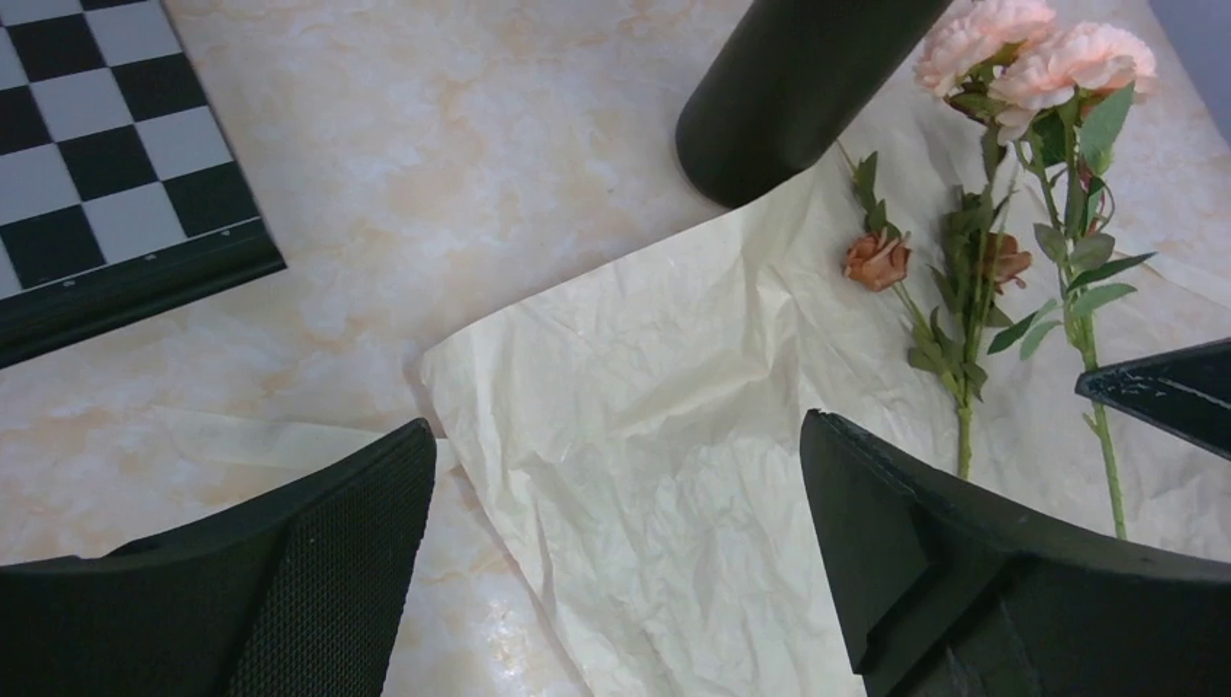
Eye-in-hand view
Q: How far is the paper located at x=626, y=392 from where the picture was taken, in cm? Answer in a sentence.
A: The estimated depth of the paper located at x=626, y=392 from the camera is 37.7 centimeters.
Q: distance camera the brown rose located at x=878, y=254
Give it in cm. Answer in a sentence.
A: The brown rose located at x=878, y=254 appears at a camera distance of 42.1 centimeters.
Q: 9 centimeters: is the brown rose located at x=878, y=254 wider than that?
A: no
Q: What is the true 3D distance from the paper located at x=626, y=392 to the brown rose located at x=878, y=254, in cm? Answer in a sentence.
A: From the paper located at x=626, y=392 to the brown rose located at x=878, y=254 it is 19.8 centimeters.
